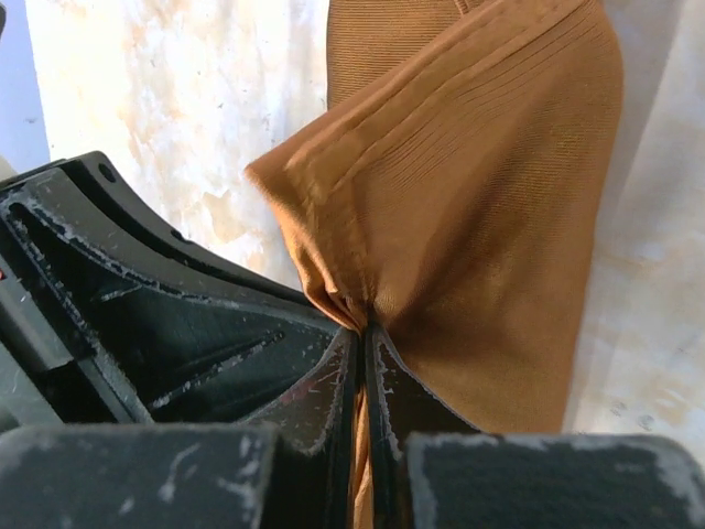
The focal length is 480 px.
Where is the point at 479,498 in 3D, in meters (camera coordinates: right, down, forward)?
(0.008, 0.015, 0.030)

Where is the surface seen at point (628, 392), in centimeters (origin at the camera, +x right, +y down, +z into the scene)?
(7.4, 3.4, 12.2)

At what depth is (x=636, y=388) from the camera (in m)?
0.121

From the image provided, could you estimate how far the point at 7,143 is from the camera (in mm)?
500

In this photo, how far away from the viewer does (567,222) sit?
114 mm

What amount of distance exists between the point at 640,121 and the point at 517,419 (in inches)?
3.23

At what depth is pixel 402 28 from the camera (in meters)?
0.147

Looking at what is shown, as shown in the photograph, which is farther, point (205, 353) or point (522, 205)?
point (205, 353)

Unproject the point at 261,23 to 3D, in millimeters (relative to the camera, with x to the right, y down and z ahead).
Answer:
(-37, -99, 198)

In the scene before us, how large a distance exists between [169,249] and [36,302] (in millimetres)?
43

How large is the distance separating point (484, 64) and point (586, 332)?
7.6cm

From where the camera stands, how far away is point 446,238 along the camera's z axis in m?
0.118

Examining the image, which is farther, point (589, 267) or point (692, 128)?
point (589, 267)

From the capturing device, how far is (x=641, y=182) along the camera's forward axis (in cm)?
10.9

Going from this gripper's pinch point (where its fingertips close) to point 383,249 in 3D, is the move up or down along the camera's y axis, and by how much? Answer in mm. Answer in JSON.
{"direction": "up", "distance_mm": 25}

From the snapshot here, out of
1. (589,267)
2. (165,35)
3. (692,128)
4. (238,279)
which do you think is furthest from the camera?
(165,35)

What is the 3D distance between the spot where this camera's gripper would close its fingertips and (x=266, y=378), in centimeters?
4.0

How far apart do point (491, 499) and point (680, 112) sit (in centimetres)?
10.7

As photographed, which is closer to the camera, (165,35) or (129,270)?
(129,270)

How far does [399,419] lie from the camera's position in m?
0.077

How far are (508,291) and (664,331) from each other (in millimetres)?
39

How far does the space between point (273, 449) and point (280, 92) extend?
18.8 centimetres

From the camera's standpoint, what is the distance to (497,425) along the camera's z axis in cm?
13.1

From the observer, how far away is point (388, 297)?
0.123m

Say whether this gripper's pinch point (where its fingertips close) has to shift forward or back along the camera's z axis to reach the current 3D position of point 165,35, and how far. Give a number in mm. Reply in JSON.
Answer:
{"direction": "forward", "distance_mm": 109}

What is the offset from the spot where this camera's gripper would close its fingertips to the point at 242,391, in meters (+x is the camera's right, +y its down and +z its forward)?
(-0.041, 0.021, 0.013)

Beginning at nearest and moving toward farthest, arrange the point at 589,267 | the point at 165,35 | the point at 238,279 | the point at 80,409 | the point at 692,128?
the point at 692,128
the point at 589,267
the point at 80,409
the point at 238,279
the point at 165,35
